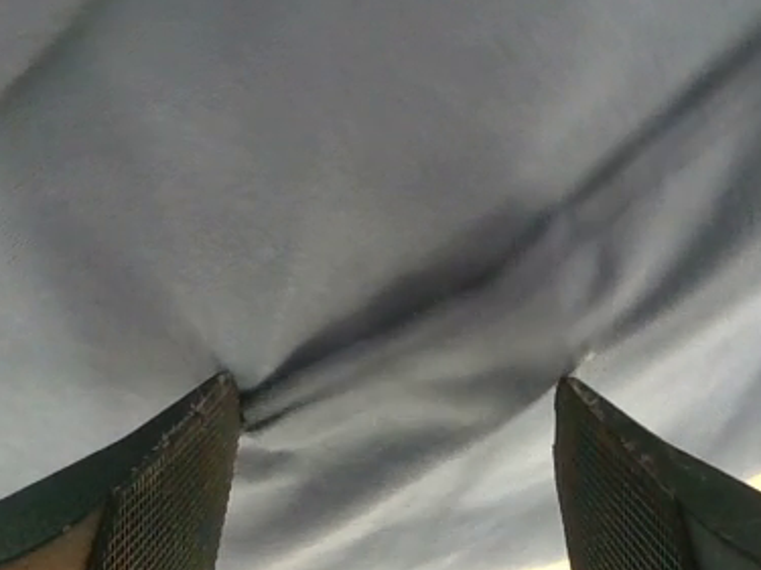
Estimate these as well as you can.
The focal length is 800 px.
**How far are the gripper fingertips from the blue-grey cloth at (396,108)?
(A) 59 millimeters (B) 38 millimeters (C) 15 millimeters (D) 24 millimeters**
(A) 59 millimeters

